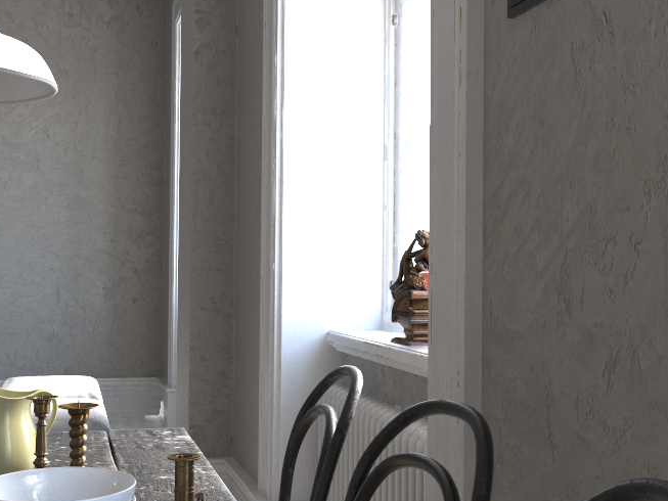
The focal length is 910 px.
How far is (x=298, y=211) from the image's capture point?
314cm

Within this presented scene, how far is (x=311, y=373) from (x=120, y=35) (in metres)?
4.52

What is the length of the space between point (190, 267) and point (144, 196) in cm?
309

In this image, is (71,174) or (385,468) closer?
(385,468)

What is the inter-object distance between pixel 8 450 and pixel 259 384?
175 cm

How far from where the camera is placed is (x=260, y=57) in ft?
11.6

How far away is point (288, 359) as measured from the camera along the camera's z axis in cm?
312

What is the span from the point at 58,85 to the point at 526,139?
5.84m

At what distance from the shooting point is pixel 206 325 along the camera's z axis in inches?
156

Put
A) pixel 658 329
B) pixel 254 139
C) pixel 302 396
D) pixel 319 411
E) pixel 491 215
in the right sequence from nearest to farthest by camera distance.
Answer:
pixel 658 329
pixel 491 215
pixel 319 411
pixel 302 396
pixel 254 139

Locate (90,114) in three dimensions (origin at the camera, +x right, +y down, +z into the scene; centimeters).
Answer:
(-183, -103, 677)

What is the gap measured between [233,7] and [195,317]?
4.53 feet

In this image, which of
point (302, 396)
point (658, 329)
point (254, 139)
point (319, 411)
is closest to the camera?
point (658, 329)

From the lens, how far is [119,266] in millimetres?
6815

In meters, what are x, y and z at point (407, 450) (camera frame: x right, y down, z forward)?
(0.19, 0.50, 2.29)

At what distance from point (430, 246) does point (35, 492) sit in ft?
3.10

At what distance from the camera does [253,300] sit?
360 cm

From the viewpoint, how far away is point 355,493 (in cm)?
151

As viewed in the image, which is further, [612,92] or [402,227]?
[402,227]

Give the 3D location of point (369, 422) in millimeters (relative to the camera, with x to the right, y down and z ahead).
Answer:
(101, 489, 2573)

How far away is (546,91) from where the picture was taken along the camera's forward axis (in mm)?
1423

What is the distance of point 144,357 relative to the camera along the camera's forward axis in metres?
6.86
